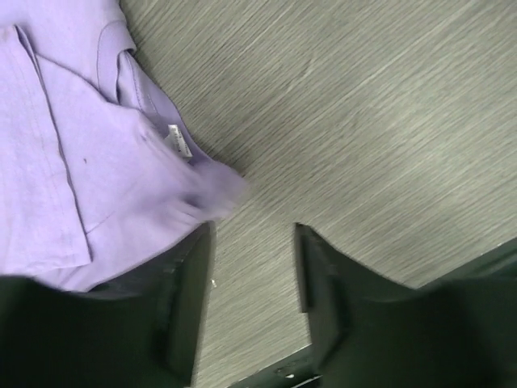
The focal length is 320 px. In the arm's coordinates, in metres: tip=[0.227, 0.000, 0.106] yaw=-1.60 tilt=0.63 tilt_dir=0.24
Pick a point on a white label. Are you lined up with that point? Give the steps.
White label: pixel (174, 139)
Where the gripper would land, going straight down: (279, 185)
Offset right in the image ≈ -0.079 m
Offset up in the image ≈ 0.033 m
Image right, in the arm's axes = (cos(yaw), sin(yaw)) = (cos(-1.60), sin(-1.60)) = (-0.029, -1.000)
Image up, in the arm's axes = (-sin(yaw), cos(yaw)) = (1.000, -0.029)
Move = offset right × image right + offset up × image up = -0.079 × (-0.029, -1.000) + 0.033 × (1.000, -0.029) = (0.035, 0.078) m
Goal = tip + move = (0.227, 0.000) + (0.035, 0.078) = (0.262, 0.078) m
Length of the move = √(0.035² + 0.078²) = 0.085 m
Lined up (within 0.02 m)? 0.085 ≥ 0.02, so no
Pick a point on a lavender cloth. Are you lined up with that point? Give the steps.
Lavender cloth: pixel (132, 197)
Where the gripper would land, going straight down: (279, 185)
Offset right in the image ≈ -0.122 m
Offset up in the image ≈ -0.017 m
Image right, in the arm's axes = (cos(yaw), sin(yaw)) = (cos(-1.60), sin(-1.60)) = (-0.029, -1.000)
Image up, in the arm's axes = (-sin(yaw), cos(yaw)) = (1.000, -0.029)
Move = offset right × image right + offset up × image up = -0.122 × (-0.029, -1.000) + (-0.017) × (1.000, -0.029) = (-0.013, 0.122) m
Goal = tip + move = (0.227, 0.000) + (-0.013, 0.122) = (0.214, 0.122) m
Length of the move = √((-0.013)² + 0.122²) = 0.123 m
Lined up (within 0.02 m)? 0.123 ≥ 0.02, so no
